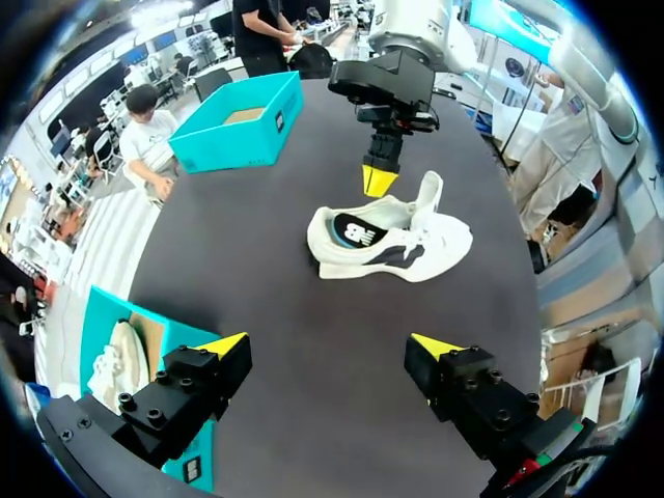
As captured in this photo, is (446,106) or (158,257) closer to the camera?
(158,257)

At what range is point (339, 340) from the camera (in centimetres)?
32.7

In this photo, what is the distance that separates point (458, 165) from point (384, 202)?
1.173 ft

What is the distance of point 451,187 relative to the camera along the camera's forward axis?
452 millimetres

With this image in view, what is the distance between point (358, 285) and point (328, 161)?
1.038 feet

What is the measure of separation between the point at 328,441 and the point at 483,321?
337mm

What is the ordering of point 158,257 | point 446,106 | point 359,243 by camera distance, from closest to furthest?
point 359,243 → point 158,257 → point 446,106

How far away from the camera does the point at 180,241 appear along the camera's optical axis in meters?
0.432

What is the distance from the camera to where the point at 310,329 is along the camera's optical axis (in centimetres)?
33.8

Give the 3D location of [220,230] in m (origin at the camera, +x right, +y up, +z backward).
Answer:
(-0.238, 0.050, -0.434)

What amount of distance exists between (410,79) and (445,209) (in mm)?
322

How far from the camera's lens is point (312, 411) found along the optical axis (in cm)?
27.7

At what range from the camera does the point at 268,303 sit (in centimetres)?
36.0

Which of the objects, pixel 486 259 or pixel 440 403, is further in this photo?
pixel 486 259

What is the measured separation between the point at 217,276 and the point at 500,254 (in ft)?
1.928

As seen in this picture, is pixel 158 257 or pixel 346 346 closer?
pixel 346 346

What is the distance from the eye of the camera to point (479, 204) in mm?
426

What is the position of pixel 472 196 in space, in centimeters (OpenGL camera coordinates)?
(34.5, 13.9, -43.8)

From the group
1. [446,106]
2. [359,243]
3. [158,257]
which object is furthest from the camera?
[446,106]

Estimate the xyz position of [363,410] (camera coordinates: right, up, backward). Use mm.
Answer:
(52, -241, -274)

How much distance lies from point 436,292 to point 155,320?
44.0 cm

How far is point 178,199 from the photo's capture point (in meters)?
0.494

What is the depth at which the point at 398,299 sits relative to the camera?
1.148ft
